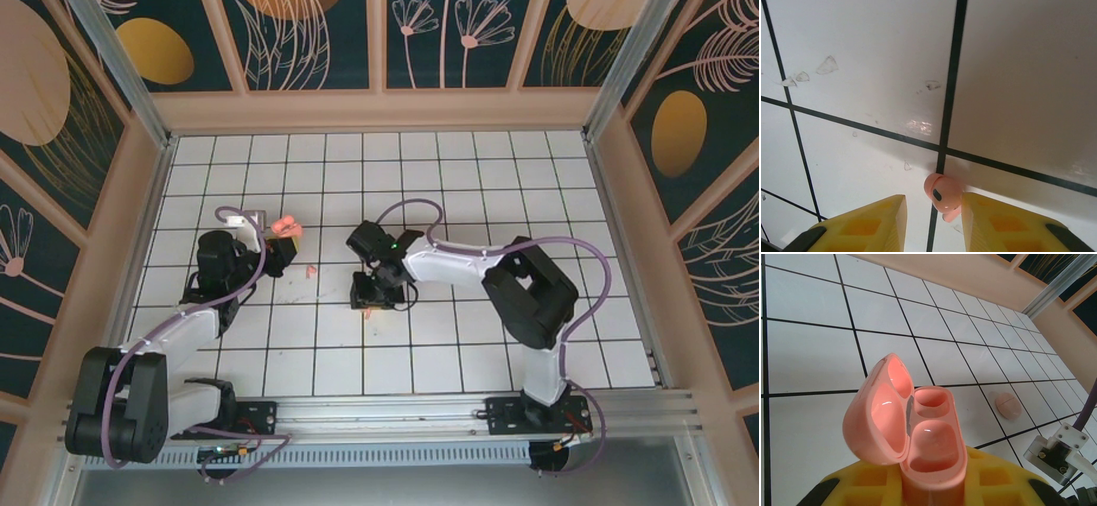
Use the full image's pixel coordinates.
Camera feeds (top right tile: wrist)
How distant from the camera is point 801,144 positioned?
0.141m

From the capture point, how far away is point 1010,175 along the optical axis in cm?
9.2

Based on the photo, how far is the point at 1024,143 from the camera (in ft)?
0.274

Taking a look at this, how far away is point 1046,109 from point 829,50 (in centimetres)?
9.9

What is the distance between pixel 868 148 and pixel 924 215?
0.171 ft

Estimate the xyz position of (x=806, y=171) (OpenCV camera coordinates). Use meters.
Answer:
(-0.091, 0.032, 0.153)

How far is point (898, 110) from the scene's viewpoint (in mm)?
99

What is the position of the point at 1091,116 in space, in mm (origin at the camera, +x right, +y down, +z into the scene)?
(56, -4, 71)

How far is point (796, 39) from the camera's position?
0.104 metres

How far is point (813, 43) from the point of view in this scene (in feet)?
0.332

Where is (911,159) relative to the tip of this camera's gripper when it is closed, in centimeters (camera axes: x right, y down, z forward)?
(-1.1, -1.8, 1.7)

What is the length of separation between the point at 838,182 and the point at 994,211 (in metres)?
0.112

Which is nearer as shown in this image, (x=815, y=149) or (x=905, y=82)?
(x=905, y=82)

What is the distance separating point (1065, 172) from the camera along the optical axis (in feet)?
0.269

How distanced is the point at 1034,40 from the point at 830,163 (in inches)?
5.25

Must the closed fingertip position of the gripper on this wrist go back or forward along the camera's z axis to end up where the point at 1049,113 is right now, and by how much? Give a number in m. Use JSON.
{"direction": "back", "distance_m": 0.018}

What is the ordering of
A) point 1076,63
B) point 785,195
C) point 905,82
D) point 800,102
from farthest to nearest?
1. point 785,195
2. point 800,102
3. point 905,82
4. point 1076,63

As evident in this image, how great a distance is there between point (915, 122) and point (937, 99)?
0.054 feet

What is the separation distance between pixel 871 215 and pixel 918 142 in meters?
0.042

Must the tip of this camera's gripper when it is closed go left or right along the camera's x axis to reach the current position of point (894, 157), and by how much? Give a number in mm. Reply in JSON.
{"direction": "left", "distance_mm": 21}

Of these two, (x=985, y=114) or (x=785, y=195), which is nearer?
(x=985, y=114)

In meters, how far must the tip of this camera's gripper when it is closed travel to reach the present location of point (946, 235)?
0.045

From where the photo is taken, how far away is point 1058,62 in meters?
0.068

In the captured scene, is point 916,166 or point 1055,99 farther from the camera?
point 916,166

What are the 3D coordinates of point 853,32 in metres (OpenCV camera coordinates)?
(-0.033, -0.042, 0.091)

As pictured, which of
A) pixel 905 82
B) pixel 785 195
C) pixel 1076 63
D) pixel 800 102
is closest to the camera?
pixel 1076 63

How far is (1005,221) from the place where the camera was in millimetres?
70
